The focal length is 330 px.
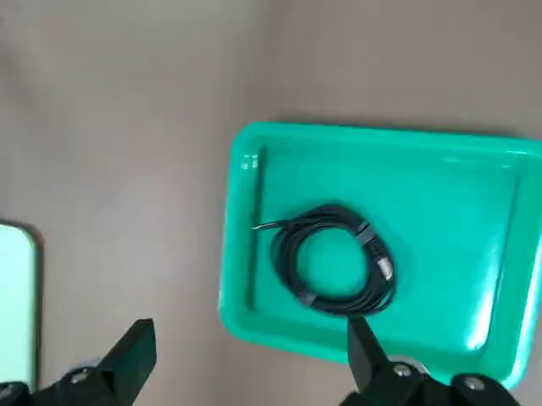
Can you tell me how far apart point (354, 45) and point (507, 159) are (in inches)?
7.78

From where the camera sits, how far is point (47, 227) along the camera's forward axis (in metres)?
0.50

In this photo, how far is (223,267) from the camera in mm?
406

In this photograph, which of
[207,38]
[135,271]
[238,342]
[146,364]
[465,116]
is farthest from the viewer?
[135,271]

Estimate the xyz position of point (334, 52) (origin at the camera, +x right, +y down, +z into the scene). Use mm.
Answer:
(71, -172, 367)

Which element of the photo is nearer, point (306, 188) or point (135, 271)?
point (306, 188)

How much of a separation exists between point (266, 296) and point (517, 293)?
0.899 feet

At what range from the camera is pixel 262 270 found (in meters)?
0.42

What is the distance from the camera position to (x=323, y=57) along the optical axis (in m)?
0.37

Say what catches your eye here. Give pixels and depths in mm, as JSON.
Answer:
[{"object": "green tray", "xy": [445, 245], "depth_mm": 359}]

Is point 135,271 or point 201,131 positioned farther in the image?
point 135,271

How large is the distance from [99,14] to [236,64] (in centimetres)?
21.5

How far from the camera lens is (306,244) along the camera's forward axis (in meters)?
0.40

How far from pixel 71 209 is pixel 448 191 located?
1.671ft

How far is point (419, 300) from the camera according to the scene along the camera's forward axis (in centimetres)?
37.1

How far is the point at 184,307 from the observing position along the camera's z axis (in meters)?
0.45

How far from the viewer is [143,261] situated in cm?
46.4

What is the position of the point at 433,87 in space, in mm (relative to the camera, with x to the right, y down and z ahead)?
(170, -124, 344)
